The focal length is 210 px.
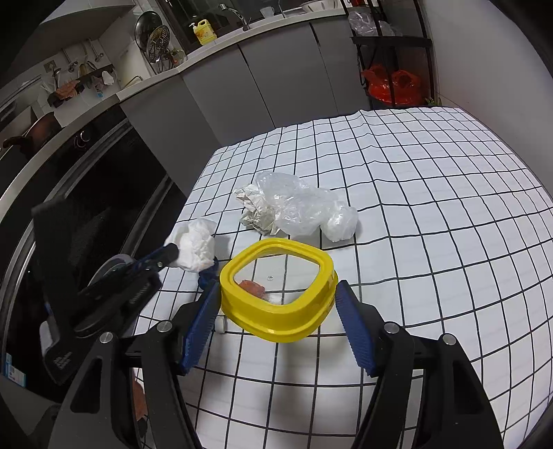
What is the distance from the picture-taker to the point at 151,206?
66.0 cm

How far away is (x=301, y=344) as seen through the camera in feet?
0.570

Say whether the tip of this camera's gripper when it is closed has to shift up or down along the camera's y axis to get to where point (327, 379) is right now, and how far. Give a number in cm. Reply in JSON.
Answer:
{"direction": "down", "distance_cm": 8.4}

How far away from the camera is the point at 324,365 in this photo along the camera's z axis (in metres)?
0.155

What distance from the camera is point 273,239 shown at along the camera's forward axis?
0.482 feet

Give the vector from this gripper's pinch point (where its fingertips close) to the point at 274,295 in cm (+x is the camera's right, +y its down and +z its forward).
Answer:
(-0.4, 2.6, 8.7)

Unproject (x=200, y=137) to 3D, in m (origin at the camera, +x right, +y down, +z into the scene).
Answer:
(-0.403, -0.515, 0.980)

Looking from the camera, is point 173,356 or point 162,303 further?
point 162,303

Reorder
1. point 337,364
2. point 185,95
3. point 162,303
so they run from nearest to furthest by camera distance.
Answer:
1. point 337,364
2. point 162,303
3. point 185,95

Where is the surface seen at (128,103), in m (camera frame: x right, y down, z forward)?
(-0.553, -0.488, 0.523)

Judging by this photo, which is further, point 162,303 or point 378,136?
point 378,136

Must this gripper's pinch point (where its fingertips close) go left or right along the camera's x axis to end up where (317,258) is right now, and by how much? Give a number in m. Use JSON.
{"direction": "right", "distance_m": 0.023}

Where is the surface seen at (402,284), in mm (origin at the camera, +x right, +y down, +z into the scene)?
(117, 46, 171)

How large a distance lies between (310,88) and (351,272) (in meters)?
1.009

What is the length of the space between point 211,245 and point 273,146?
28.7 centimetres

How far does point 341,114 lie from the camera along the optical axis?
951 millimetres

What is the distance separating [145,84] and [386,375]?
1.023 meters

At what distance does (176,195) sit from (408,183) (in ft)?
2.654

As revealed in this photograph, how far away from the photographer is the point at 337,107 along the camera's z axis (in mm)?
920

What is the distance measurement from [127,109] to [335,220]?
817mm

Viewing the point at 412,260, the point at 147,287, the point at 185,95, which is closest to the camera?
the point at 147,287

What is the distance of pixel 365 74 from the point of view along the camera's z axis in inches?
24.78

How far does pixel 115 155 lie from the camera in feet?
1.652

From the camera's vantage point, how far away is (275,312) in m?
0.096

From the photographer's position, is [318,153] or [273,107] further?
[273,107]

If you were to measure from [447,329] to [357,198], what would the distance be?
185mm

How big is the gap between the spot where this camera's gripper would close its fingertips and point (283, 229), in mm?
98
